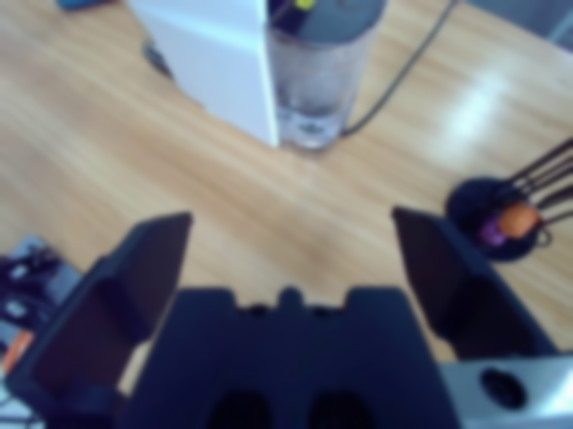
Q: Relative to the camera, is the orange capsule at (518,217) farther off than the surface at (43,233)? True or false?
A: false
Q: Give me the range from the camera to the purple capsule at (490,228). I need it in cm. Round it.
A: I'd say 28 cm.
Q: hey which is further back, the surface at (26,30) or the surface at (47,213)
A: The more distant is the surface at (26,30).
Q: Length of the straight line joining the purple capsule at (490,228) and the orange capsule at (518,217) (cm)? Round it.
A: Estimated: 3 cm.
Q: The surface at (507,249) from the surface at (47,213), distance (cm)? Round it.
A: Roughly 58 cm.
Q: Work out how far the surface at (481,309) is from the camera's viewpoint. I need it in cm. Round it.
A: Its depth is about 7 cm.
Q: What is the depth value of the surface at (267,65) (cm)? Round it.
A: I'd say 24 cm.
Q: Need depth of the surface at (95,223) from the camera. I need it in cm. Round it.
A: 34 cm from the camera.
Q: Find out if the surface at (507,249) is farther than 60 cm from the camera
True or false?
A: false
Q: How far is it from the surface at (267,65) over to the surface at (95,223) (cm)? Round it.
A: I'd say 29 cm.
